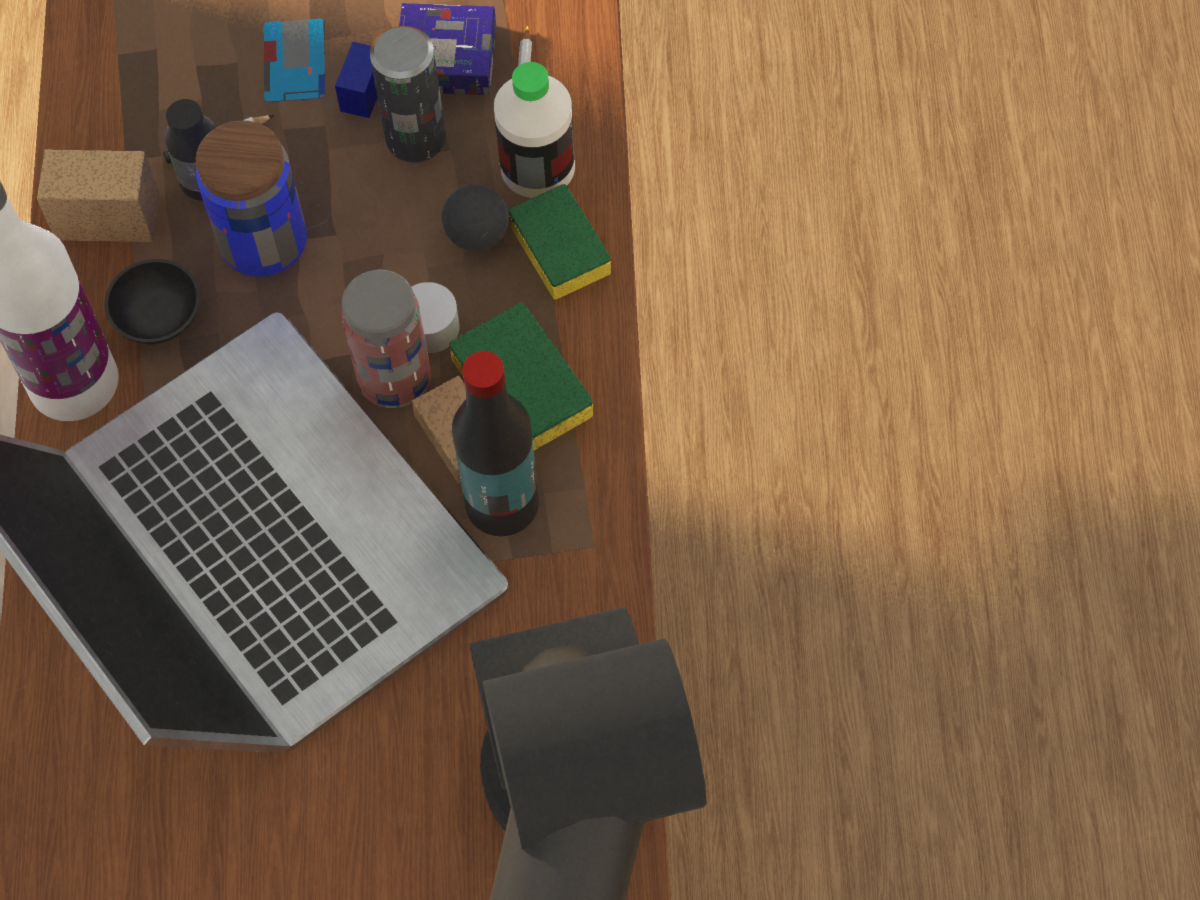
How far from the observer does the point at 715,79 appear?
10.154 ft

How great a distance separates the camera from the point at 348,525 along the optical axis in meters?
1.897

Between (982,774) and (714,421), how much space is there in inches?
21.17

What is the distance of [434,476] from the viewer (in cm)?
192.8

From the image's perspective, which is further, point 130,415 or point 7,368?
point 7,368

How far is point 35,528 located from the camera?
176.1 centimetres

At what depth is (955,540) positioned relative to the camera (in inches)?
110.21

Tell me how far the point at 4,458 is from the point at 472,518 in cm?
36.8

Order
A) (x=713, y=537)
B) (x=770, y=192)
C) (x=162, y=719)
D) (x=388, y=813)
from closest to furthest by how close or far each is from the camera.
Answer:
(x=162, y=719) → (x=388, y=813) → (x=713, y=537) → (x=770, y=192)

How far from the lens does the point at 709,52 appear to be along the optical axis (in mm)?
3114

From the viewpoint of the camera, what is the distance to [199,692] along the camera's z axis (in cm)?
176.0

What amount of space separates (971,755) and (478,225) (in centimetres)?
102.9

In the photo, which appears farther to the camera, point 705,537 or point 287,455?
point 705,537

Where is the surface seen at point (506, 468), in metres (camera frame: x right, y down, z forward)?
(-0.071, 0.014, 1.794)

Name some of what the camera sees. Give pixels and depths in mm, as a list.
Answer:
- sponge (560, 241): 1991 mm
- jar (386, 338): 1849 mm

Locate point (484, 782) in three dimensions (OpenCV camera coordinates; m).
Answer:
(-0.087, 0.251, 1.780)

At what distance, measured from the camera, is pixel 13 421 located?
2.846m

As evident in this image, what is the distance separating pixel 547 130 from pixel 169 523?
0.448m
